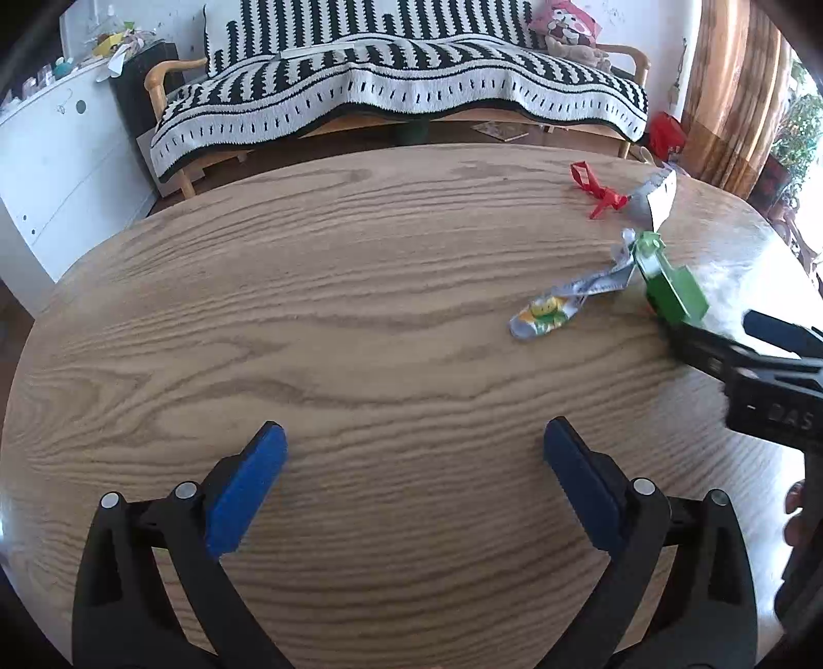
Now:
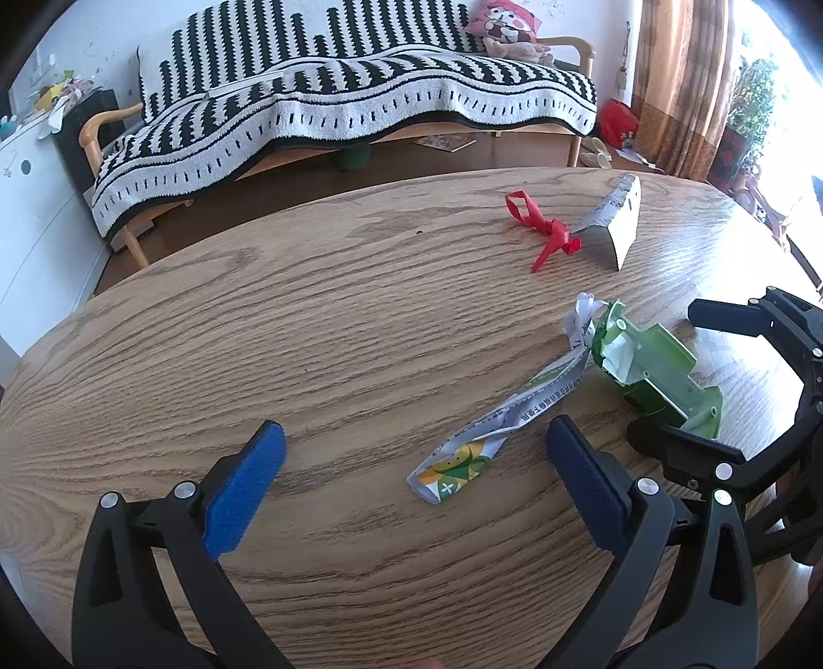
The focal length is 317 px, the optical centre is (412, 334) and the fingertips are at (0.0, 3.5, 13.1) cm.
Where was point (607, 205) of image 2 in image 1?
[648, 183]
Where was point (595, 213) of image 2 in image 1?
[638, 188]
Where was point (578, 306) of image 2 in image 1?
[624, 237]
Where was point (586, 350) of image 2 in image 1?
[629, 264]
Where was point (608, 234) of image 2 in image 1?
[647, 203]
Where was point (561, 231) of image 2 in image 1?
[612, 193]
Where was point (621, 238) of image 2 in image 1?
[657, 209]
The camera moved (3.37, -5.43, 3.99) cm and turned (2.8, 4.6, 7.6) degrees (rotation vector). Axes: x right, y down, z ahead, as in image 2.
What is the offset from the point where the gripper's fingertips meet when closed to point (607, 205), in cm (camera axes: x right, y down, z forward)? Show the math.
Match in image 1: (648, 183)
Lens distortion: too large to triangulate
Depth ≈ 17.1 cm
Right of the camera ≈ 13.1 cm
Down from the camera ≈ -8.7 cm
Offset = (right, down, depth) - fingertips = (13.1, -8.7, 17.1) - (0.0, 3.5, 13.1) = (13.1, -12.2, 4.0) cm
Between the fingers? no
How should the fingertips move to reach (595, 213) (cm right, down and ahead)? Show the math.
Match in image 1: (638, 188)
Lens distortion: too large to triangulate
Depth ≈ 16.9 cm
Right of the camera ≈ 11.8 cm
Down from the camera ≈ -7.8 cm
Offset = (right, down, depth) - fingertips = (11.8, -7.8, 16.9) - (0.0, 3.5, 13.1) = (11.8, -11.3, 3.8) cm
Between the fingers? no
